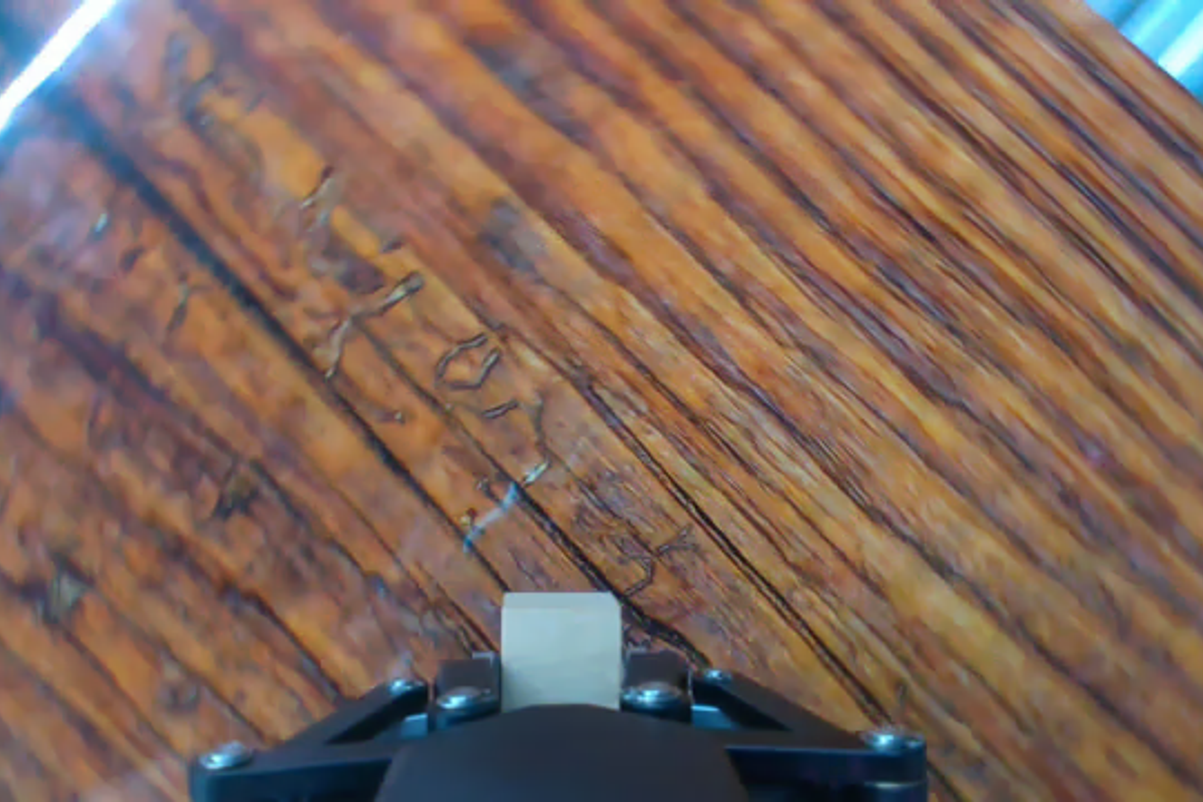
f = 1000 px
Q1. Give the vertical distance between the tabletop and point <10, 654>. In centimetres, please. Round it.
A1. Measured up from the tabletop, point <10, 654> is at 0 cm.

